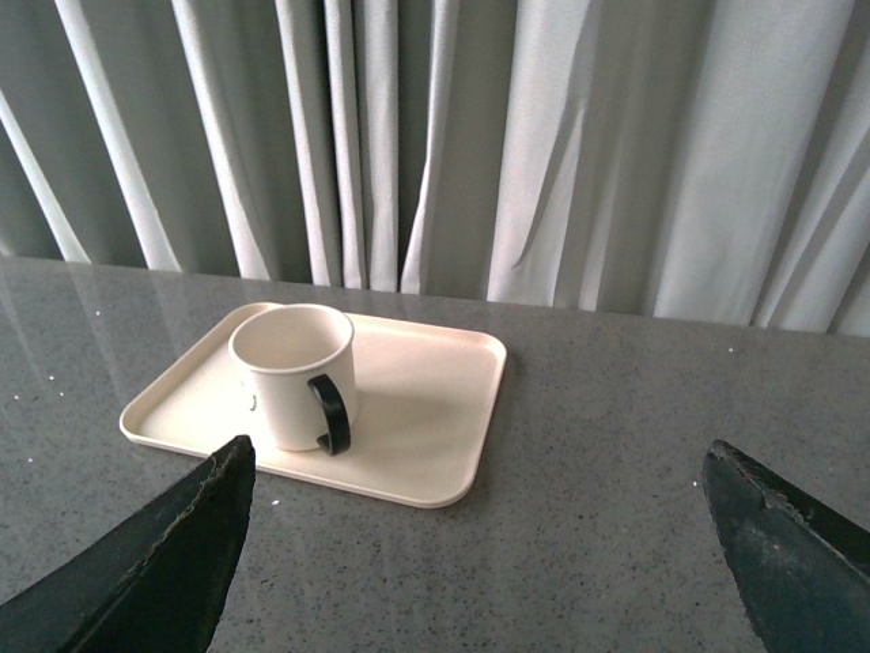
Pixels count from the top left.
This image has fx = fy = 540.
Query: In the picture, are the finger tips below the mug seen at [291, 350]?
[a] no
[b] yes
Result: [b] yes
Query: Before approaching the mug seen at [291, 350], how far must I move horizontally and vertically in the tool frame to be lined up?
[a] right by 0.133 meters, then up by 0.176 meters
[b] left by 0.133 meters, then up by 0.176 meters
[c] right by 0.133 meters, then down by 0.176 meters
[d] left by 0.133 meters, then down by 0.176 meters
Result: [d] left by 0.133 meters, then down by 0.176 meters
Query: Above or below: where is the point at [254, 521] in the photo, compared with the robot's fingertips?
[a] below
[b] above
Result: [a] below
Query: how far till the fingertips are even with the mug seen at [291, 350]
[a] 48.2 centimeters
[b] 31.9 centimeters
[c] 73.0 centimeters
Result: [b] 31.9 centimeters
